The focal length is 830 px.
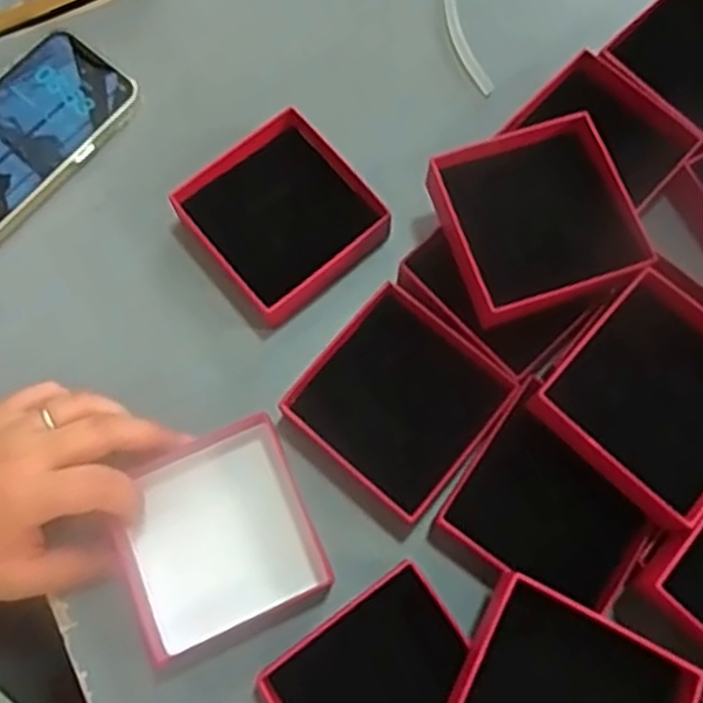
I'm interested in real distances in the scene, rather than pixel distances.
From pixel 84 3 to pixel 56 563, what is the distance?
34.3 cm

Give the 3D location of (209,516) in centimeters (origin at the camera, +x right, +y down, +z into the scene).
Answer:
(-7.3, 8.4, 44.4)

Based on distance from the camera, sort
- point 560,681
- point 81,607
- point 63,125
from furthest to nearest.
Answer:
point 63,125 > point 81,607 > point 560,681

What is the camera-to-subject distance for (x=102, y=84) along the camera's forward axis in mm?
483

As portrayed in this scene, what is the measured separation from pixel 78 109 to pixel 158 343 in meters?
0.15

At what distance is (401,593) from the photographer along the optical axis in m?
0.42

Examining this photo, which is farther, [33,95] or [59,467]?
[33,95]

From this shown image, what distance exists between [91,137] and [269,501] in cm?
22.9

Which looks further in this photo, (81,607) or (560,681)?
(81,607)

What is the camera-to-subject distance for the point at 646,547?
1.331 ft

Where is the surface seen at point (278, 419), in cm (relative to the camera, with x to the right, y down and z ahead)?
(-4.0, 3.5, 45.6)

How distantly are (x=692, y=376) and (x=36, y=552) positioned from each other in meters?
0.35

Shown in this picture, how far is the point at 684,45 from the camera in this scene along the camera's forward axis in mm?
553

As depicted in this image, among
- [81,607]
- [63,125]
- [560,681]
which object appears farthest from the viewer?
[63,125]

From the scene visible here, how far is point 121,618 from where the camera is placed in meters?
0.43

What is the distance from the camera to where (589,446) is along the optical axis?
0.39m

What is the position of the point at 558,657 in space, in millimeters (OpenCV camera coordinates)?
(91, 132, 381)

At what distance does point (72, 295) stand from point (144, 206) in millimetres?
65

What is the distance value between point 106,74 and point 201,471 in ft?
0.79

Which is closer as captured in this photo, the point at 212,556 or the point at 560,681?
the point at 560,681

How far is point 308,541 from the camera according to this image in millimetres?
442

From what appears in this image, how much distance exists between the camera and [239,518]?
17.51 inches

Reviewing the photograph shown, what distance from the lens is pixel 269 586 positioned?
0.44m
